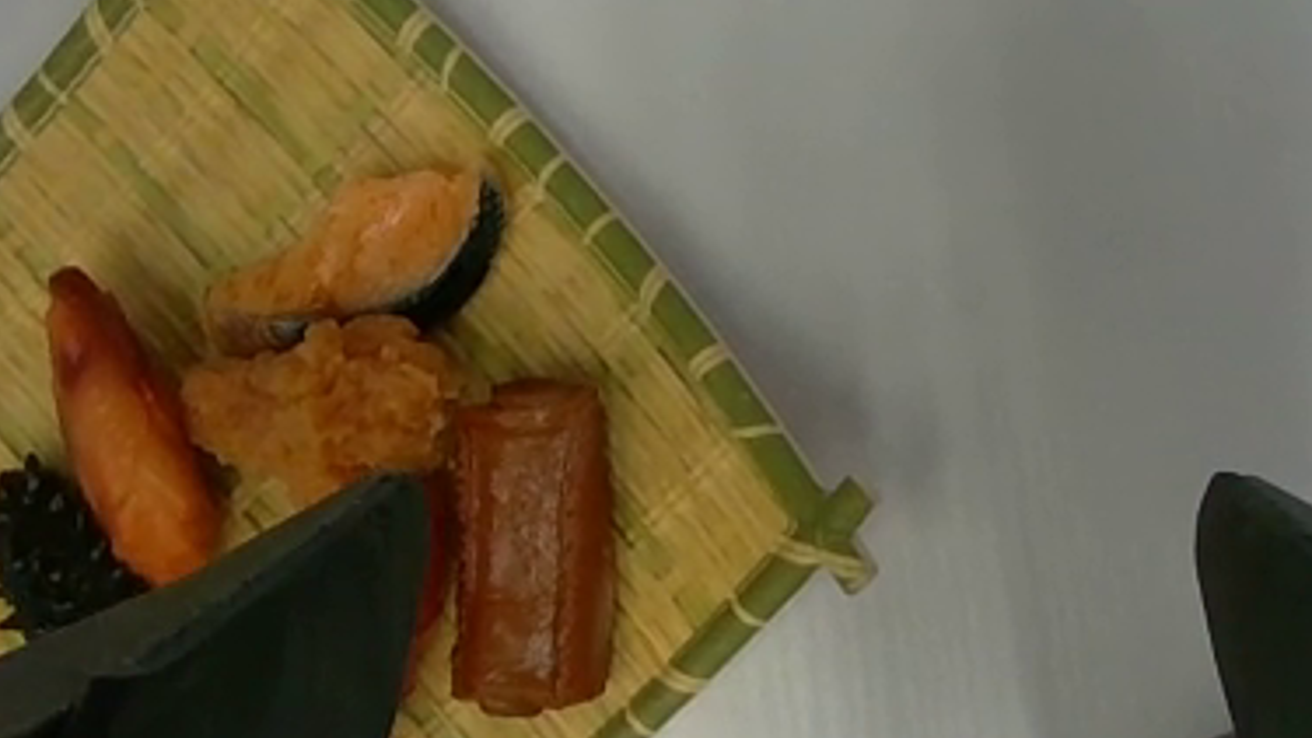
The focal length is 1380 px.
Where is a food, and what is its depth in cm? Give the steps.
Pixel: (533, 655)
Opposite edges: (532, 712), (537, 383)
Span in pixels = √((537 - 532)² + (712 - 383)²) = 329 px
Actual span ≈ 7.1 cm
Distance = focal length × actual span / span in pixels = 1380 × 7.1 / 329 = 29.8 cm
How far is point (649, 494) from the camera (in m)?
0.299
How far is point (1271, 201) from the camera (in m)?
0.280
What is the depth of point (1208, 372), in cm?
28.4
